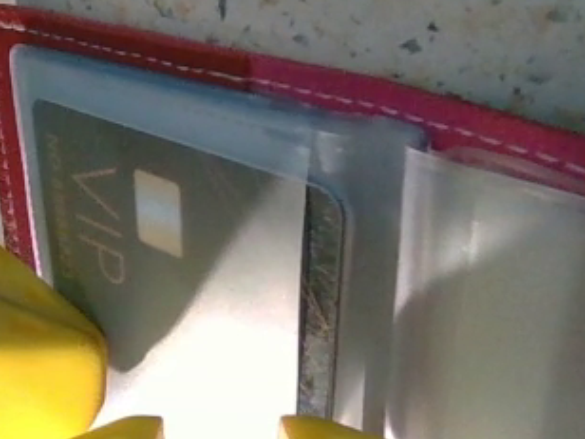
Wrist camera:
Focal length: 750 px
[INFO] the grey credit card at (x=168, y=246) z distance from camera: 4.1 inches
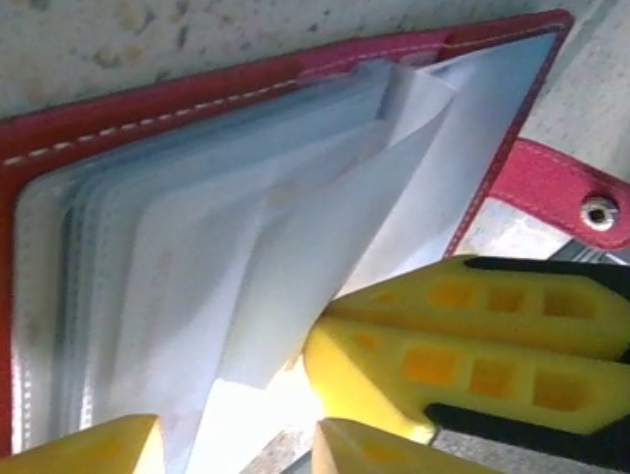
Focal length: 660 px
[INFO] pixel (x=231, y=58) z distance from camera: 3.4 inches
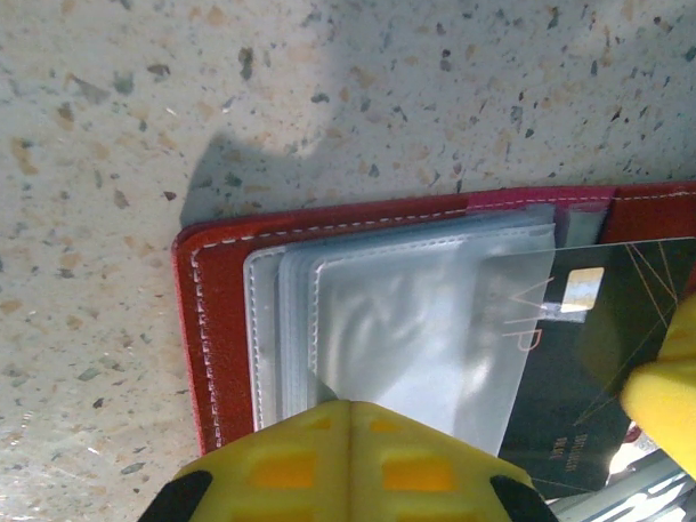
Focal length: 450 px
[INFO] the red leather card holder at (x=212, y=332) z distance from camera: 3.0 inches
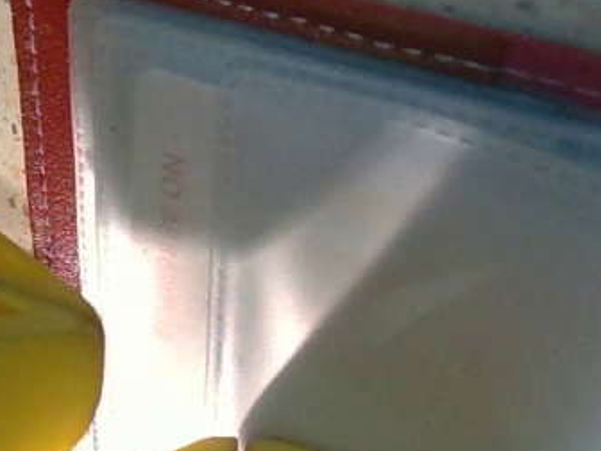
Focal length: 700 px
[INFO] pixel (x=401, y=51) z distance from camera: 2.6 inches
